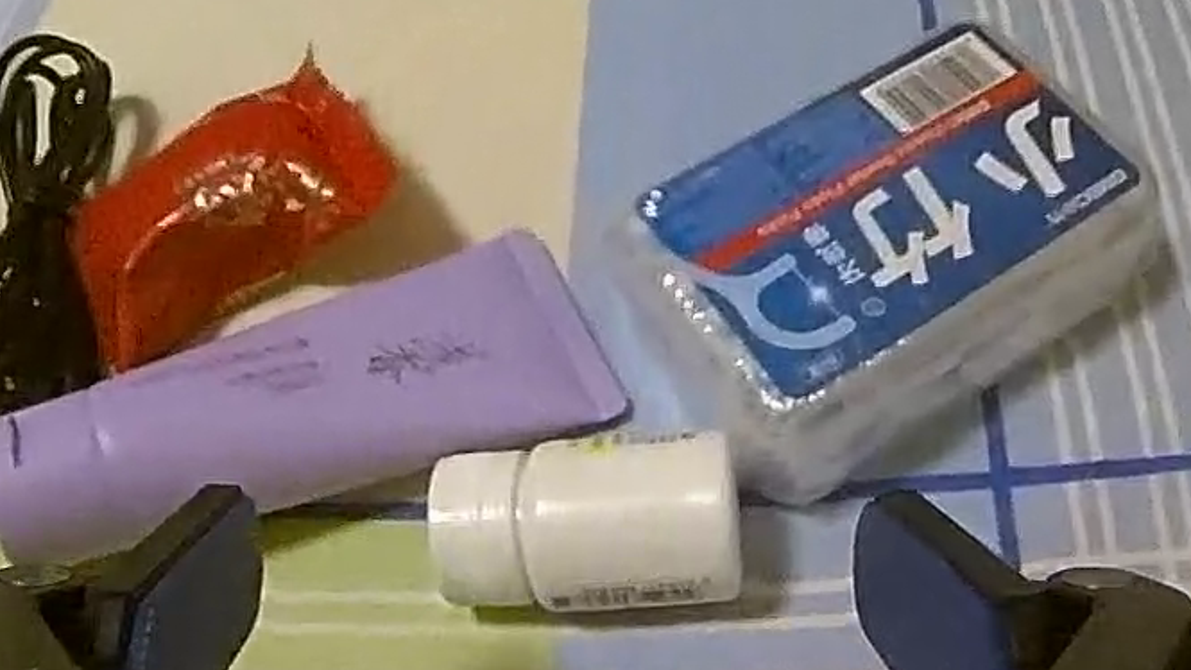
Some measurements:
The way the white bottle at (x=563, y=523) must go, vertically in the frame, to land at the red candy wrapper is up.
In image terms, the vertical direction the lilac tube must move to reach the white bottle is down.
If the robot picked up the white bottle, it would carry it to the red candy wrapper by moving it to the left in the frame.
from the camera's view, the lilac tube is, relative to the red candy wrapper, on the right.
